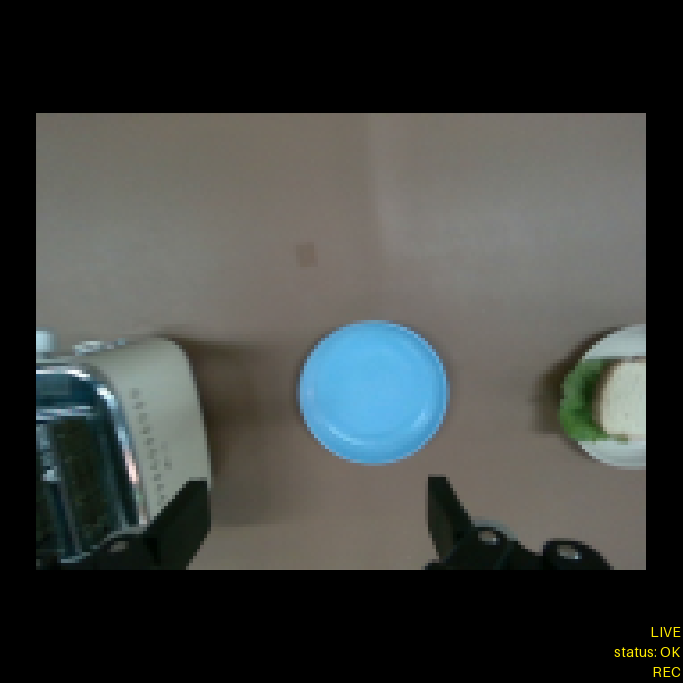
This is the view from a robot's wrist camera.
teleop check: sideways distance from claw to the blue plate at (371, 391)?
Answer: Right by 48 mm.
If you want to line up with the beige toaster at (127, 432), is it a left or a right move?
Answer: Left.
